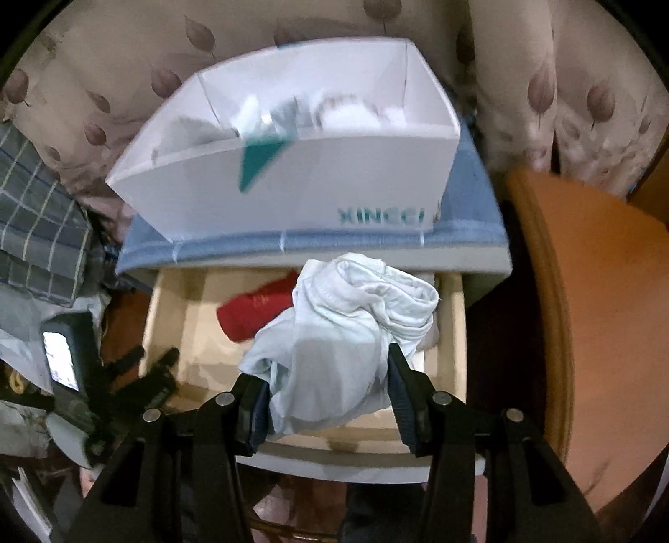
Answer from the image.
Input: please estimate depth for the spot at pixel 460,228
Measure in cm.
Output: Roughly 21.6 cm
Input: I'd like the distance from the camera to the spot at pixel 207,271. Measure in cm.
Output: Roughly 41.9 cm
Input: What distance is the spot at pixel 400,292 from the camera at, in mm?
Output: Roughly 113 mm
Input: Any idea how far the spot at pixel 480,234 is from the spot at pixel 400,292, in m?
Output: Roughly 0.158 m
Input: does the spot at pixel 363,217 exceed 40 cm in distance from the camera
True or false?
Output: False
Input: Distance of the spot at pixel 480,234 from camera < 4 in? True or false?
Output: False
